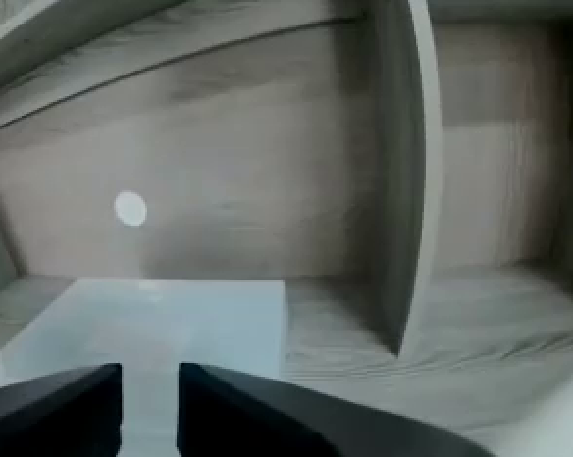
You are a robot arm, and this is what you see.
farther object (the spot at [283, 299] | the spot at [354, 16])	the spot at [283, 299]
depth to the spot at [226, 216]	35.2 cm
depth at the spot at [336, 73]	28.9 cm
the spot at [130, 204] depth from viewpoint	34.4 cm
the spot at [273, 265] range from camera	37.7 cm
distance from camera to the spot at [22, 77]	24.7 cm
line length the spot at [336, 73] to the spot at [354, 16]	5.6 cm
